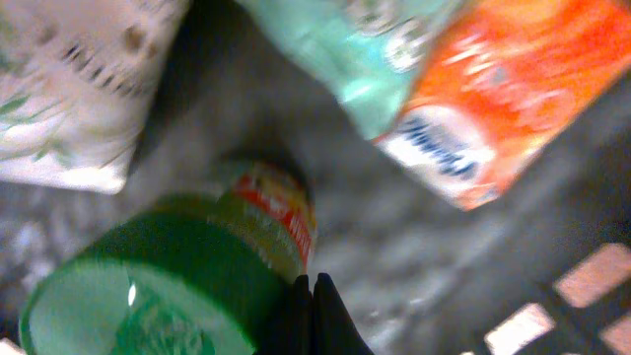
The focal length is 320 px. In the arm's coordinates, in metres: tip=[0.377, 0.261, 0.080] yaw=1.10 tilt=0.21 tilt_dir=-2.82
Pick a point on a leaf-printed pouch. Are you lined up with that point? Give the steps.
Leaf-printed pouch: pixel (84, 47)
Where the gripper would land: (332, 213)
Gap right in the image ≈ -0.073 m
Gap up in the image ≈ 0.068 m
Image right, in the arm's axes = (cos(yaw), sin(yaw)) = (cos(1.10), sin(1.10)) = (0.454, 0.891)
Image up, in the arm's axes = (-sin(yaw), cos(yaw)) = (-0.891, 0.454)
Move = gap right × image right + gap up × image up = -0.073 × (0.454, 0.891) + 0.068 × (-0.891, 0.454) = (-0.094, -0.034) m
Goal = tip + move = (0.377, 0.261) + (-0.094, -0.034) = (0.283, 0.227) m
Length of the move = √((-0.094)² + (-0.034)²) = 0.100 m
Lined up (within 0.02 m)? 0.100 ≥ 0.02, so no
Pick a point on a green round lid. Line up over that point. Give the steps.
Green round lid: pixel (170, 290)
Where the gripper would land: (332, 213)
Gap right in the image ≈ -0.027 m
Gap up in the image ≈ 0.016 m, ignoring height (the point only appears below the landing spot because of the viewpoint)
Image right, in the arm's axes = (cos(yaw), sin(yaw)) = (cos(1.10), sin(1.10)) = (0.454, 0.891)
Image up, in the arm's axes = (-sin(yaw), cos(yaw)) = (-0.891, 0.454)
Move = gap right × image right + gap up × image up = -0.027 × (0.454, 0.891) + 0.016 × (-0.891, 0.454) = (-0.027, -0.017) m
Goal = tip + move = (0.377, 0.261) + (-0.027, -0.017) = (0.350, 0.244) m
Length of the move = √((-0.027)² + (-0.017)²) = 0.032 m
Already lined up (within 0.02 m)? 0.032 ≥ 0.02, so no
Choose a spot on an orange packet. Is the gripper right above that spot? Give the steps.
Orange packet: pixel (533, 54)
Where the gripper would land: (332, 213)
Gap right in the image ≈ 0.062 m
Gap up in the image ≈ 0.068 m
Image right, in the arm's axes = (cos(yaw), sin(yaw)) = (cos(1.10), sin(1.10)) = (0.454, 0.891)
Image up, in the arm's axes = (-sin(yaw), cos(yaw)) = (-0.891, 0.454)
Move = gap right × image right + gap up × image up = 0.062 × (0.454, 0.891) + 0.068 × (-0.891, 0.454) = (-0.032, 0.086) m
Goal = tip + move = (0.377, 0.261) + (-0.032, 0.086) = (0.345, 0.347) m
Length of the move = √((-0.032)² + 0.086²) = 0.092 m
Lined up (within 0.02 m)? 0.092 ≥ 0.02, so no
